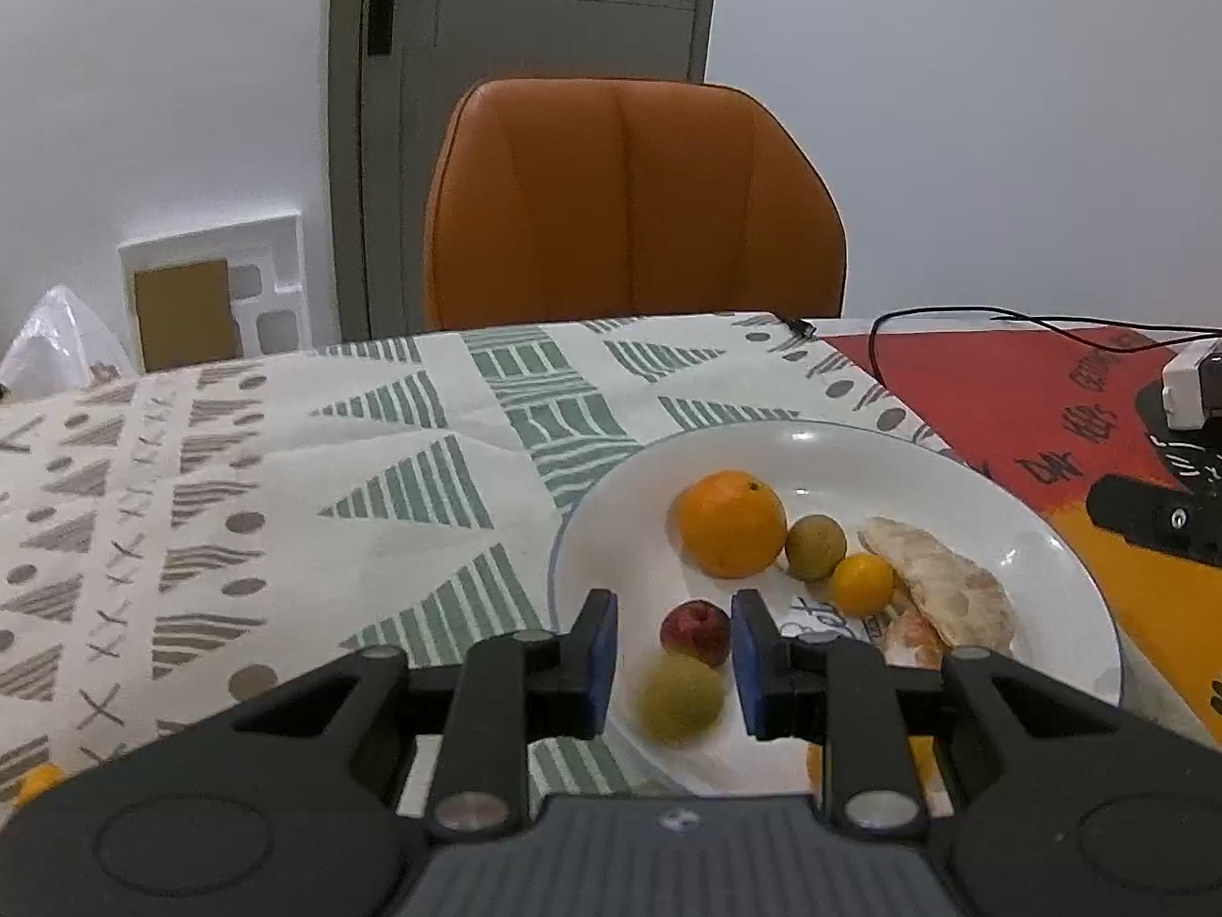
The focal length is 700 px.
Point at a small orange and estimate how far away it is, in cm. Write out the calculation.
Location: (733, 527)
Endpoints: (707, 476), (755, 573)
Span in the image = sqrt((755 - 707)^2 + (573 - 476)^2) = 108 px
True span ≈ 4.2 cm
Distance from the camera = focal length * true span / span in the image = 700 * 4.2 / 108 = 27.2 cm
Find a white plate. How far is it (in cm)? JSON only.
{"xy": [838, 471], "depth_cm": 30.7}
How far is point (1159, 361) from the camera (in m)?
0.589
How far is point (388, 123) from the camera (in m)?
1.338
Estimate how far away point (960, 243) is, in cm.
97.6
